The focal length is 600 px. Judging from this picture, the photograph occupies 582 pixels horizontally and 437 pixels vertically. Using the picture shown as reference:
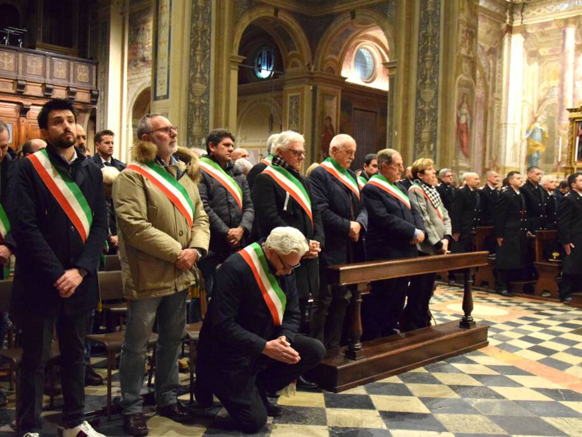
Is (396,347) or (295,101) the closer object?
(396,347)

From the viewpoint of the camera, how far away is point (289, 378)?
3.53 m

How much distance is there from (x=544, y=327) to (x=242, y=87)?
524 inches

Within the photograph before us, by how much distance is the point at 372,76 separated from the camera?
17763 mm

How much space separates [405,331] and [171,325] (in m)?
2.71

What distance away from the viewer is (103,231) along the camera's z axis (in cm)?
315

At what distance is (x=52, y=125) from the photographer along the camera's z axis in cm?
297

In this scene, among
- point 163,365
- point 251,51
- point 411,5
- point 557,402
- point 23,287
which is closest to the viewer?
point 23,287

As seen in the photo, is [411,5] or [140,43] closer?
[411,5]

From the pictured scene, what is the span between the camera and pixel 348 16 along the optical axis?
14.5 meters

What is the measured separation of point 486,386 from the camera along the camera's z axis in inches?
172

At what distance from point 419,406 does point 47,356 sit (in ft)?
7.66

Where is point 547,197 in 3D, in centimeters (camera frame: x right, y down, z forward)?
(389, -31, 897)

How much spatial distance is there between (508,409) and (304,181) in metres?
2.07

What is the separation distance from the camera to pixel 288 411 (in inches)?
148

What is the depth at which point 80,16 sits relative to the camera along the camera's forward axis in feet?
61.0

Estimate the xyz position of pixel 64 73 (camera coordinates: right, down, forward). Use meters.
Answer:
(-6.49, -4.13, 17.06)

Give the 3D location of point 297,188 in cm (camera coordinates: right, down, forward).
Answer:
(5, -21, 420)

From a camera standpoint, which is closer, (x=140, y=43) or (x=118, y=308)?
(x=118, y=308)

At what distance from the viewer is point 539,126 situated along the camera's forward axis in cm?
1731

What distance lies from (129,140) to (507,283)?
12.3m

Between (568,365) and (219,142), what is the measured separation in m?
3.54

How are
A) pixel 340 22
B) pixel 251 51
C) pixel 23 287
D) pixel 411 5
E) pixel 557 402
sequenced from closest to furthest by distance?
1. pixel 23 287
2. pixel 557 402
3. pixel 411 5
4. pixel 340 22
5. pixel 251 51
